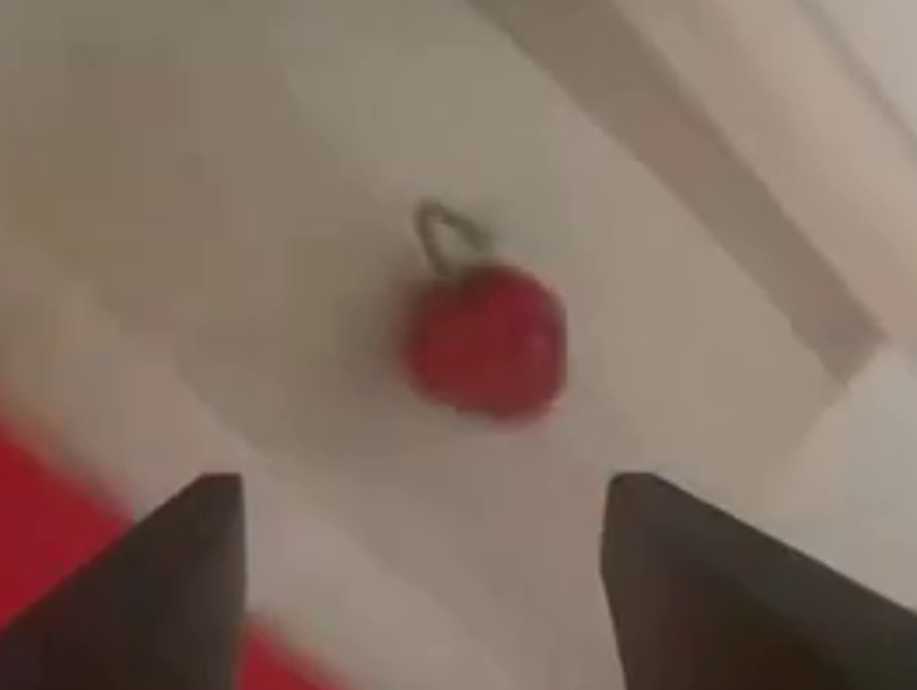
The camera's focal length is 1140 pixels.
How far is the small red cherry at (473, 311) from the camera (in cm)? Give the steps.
Actual span ≈ 2.5 cm
Edges: (407, 303), (566, 324)
Span in pixels = √((566 - 407)² + (324 - 303)²) = 160 px
Depth = focal length × actual span / span in pixels = 1140 × 2.5 / 160 = 17.8 cm
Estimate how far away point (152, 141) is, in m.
0.169
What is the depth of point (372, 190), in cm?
17.7
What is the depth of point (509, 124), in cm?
18.1
